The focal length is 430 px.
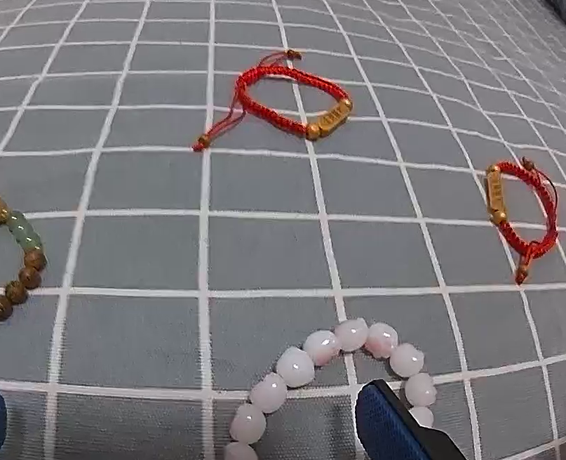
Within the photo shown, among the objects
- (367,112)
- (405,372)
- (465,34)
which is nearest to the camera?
(405,372)

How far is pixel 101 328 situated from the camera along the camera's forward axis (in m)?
0.13

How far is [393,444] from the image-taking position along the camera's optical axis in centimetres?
9.1

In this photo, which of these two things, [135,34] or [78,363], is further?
[135,34]

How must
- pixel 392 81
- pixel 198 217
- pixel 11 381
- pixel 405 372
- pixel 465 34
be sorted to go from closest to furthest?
1. pixel 11 381
2. pixel 405 372
3. pixel 198 217
4. pixel 392 81
5. pixel 465 34

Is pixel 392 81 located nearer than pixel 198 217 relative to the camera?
No

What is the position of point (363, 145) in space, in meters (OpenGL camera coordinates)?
(0.043, 0.044, -0.222)

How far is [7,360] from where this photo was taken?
117 mm

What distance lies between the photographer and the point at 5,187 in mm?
160

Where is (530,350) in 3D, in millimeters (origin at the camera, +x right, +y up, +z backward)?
(116, -49, -168)

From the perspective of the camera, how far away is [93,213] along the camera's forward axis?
0.528 ft

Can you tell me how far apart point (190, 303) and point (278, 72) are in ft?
0.52

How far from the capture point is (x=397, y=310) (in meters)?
0.16

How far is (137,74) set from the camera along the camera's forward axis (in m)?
0.23

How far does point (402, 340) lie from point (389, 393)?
2.14 inches

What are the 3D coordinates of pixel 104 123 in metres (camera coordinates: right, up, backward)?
(-0.085, 0.054, -0.195)

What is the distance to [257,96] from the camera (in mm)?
232

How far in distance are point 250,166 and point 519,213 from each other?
6.06 inches

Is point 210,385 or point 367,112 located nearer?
point 210,385

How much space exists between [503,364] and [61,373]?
0.17 metres

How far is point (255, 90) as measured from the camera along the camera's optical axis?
235mm

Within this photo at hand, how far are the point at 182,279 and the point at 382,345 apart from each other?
7.6 cm
